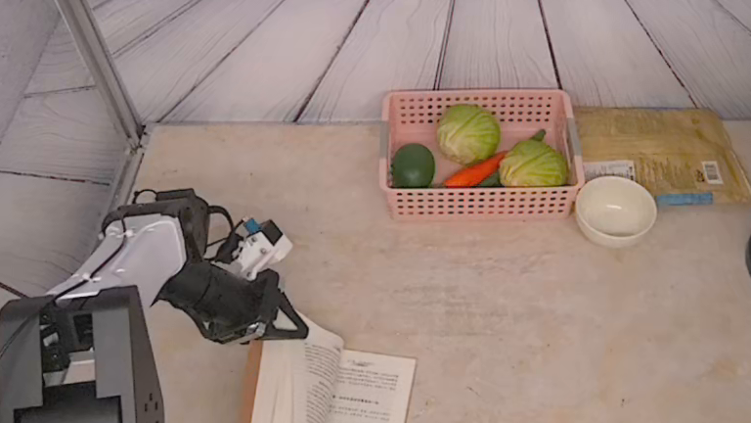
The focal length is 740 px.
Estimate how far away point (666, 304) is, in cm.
101.6
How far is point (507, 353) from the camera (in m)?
0.970
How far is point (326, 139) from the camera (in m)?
1.229
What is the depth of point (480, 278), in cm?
104.4
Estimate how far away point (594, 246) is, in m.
1.055
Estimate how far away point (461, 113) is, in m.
1.150
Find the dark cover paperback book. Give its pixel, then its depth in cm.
(320, 419), 83.3 cm
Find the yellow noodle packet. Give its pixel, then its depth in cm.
(687, 156), 116.3 cm
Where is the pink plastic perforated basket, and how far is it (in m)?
(407, 117), 1.210 m
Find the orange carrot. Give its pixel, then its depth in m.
(470, 175), 1.141 m
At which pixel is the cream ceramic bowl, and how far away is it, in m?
(612, 211), 1.082 m
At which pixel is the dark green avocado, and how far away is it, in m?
(412, 165), 1.126 m
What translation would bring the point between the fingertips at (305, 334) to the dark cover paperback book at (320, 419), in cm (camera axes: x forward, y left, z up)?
-6.7, -2.9, -8.2
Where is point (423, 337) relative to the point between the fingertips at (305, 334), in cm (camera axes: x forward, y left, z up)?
8.5, -14.2, -2.2
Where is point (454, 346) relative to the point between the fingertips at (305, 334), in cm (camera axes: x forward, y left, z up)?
7.5, -18.2, -3.1
